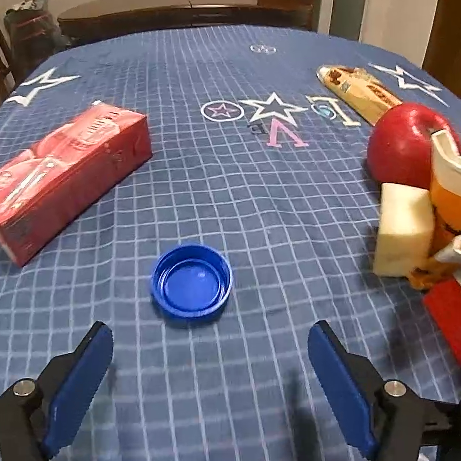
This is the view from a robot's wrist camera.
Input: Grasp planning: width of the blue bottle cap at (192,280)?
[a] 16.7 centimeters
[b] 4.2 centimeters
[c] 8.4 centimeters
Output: b
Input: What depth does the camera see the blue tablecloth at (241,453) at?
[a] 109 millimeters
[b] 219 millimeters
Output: a
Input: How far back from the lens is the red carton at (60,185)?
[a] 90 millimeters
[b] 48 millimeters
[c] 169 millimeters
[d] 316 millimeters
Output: c
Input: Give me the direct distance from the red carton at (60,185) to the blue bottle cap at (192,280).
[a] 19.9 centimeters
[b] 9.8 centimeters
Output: b
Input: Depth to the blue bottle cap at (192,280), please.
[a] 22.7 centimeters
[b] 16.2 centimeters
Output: b
